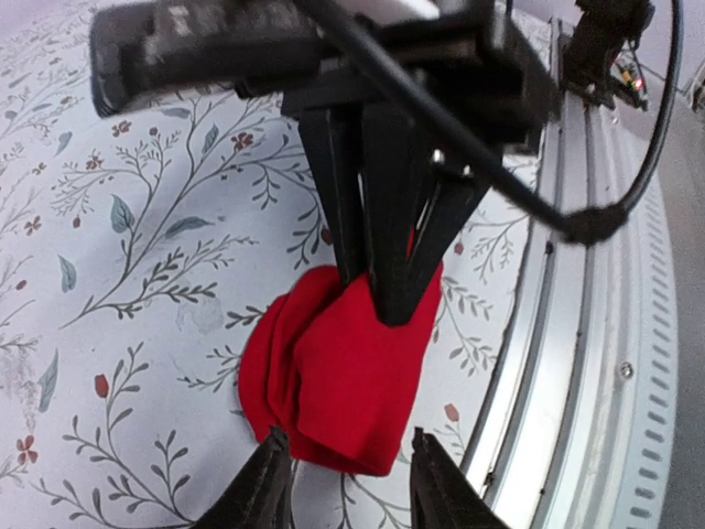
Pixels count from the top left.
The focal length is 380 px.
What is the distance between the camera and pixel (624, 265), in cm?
20.3 centimeters

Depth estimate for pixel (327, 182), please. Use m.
0.132 meters

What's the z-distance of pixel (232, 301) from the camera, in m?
0.166 meters

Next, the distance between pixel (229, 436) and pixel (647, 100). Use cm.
57.3 centimeters

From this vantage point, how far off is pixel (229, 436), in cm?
13.5 centimeters

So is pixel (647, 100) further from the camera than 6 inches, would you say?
yes

